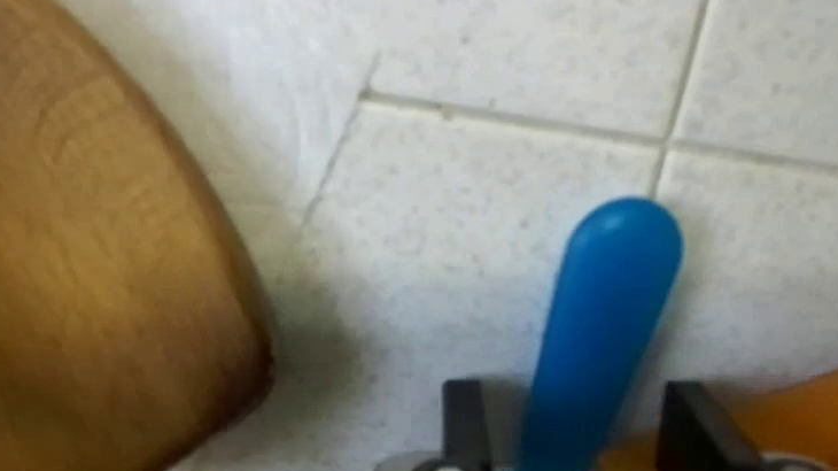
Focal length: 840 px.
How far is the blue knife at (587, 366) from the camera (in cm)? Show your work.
True size ≈ 2.0 cm
Edge pixels: (540, 349), (633, 384)
Apparent size = √((633 - 540)² + (384 - 349)²) = 99 px
Distance = focal length × true size / apparent size = 840 × 2.0 / 99 = 17.0 cm
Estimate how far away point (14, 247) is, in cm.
13.2
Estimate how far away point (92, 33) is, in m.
0.142
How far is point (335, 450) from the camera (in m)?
0.177
